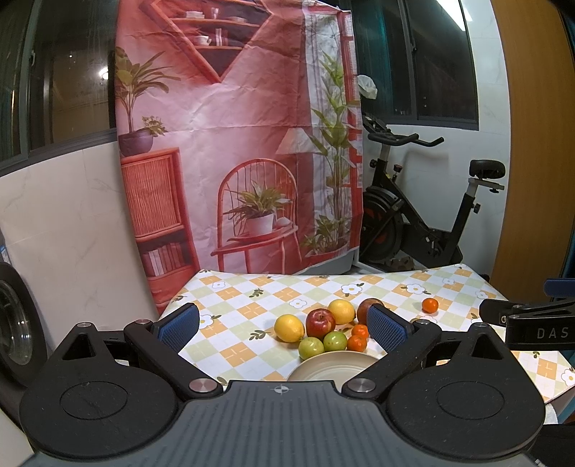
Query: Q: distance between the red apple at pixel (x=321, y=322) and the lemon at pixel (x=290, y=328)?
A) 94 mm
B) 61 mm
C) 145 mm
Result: B) 61 mm
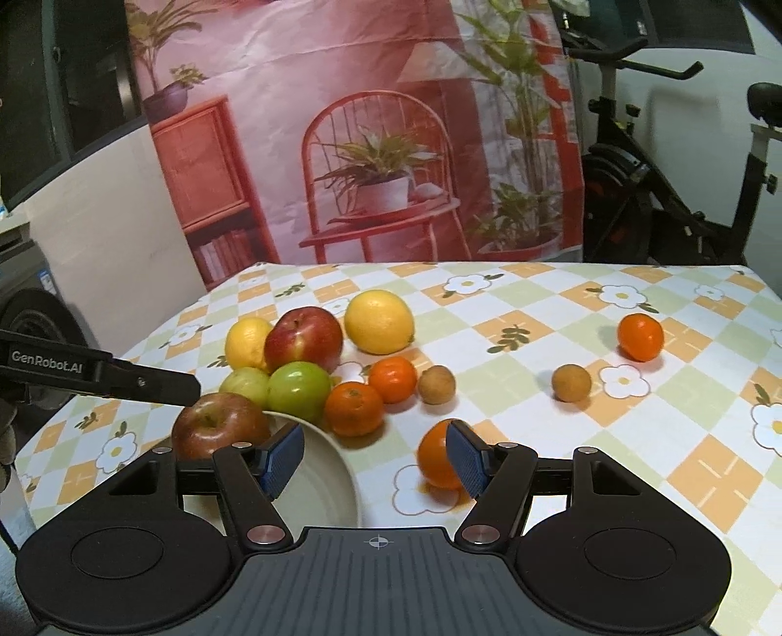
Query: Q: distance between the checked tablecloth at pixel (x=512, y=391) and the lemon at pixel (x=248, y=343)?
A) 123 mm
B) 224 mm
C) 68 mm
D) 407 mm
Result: B) 224 mm
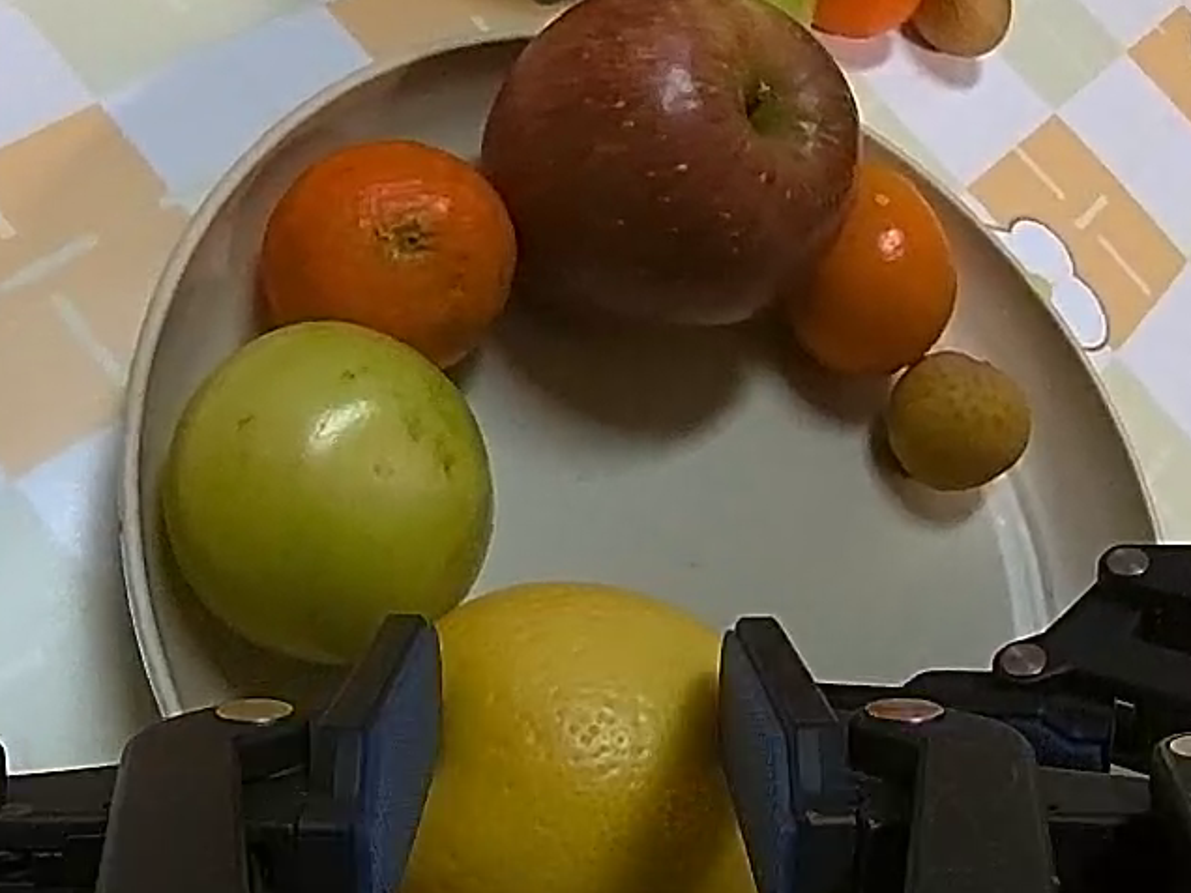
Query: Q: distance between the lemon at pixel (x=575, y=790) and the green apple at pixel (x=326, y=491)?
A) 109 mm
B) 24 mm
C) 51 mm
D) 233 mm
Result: C) 51 mm
